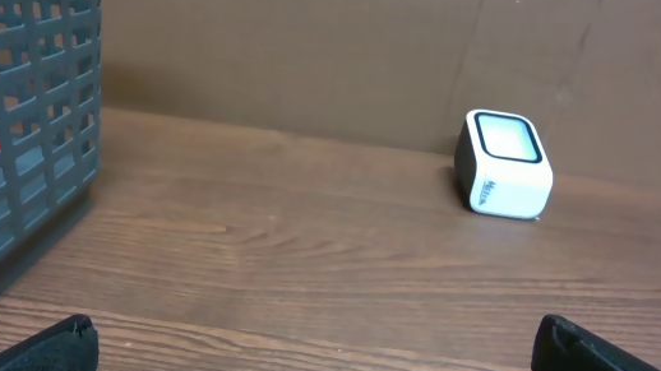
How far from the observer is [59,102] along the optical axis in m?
0.325

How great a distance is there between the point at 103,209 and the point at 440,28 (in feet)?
1.534

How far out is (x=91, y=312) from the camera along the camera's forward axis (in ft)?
0.942

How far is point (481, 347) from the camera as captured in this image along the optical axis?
0.322 metres

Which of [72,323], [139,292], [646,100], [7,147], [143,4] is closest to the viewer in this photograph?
[72,323]

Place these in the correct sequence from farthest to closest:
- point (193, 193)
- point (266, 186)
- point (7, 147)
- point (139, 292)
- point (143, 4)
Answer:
1. point (143, 4)
2. point (266, 186)
3. point (193, 193)
4. point (139, 292)
5. point (7, 147)

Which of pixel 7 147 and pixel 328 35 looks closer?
pixel 7 147

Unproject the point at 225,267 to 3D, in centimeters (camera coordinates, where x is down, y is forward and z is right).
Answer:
(7.1, 35.2, -9.1)

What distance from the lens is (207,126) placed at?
60.1 centimetres

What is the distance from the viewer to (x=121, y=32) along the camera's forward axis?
0.579 m

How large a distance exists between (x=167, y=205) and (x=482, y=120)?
390 mm

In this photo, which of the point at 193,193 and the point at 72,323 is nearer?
the point at 72,323

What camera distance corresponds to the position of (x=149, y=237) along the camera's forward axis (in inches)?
14.55

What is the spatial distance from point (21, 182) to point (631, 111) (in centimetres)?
73.2

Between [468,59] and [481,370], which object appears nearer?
[481,370]

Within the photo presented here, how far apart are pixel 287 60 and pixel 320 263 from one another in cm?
33.1

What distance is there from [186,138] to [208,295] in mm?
297

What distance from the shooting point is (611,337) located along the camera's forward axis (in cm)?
35.5

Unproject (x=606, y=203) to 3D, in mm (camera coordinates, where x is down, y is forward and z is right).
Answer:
(25, 577, 373)

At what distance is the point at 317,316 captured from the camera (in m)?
0.321

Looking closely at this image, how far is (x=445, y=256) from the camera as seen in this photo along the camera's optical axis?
0.416 metres

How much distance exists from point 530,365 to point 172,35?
0.611 meters

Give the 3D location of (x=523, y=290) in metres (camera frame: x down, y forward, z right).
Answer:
(0.097, 0.390, 0.178)
